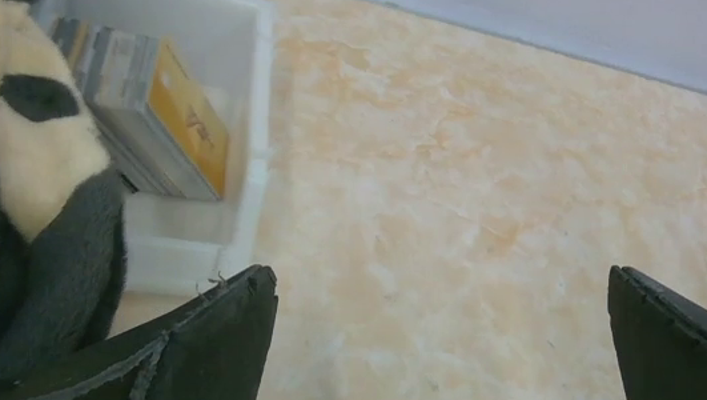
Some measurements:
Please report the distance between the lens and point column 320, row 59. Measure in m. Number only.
0.481
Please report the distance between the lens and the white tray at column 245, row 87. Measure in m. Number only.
0.350
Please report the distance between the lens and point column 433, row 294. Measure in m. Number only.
0.390
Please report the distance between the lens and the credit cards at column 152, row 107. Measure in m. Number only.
0.302
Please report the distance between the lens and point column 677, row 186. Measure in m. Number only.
0.578
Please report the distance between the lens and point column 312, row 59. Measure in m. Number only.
0.478
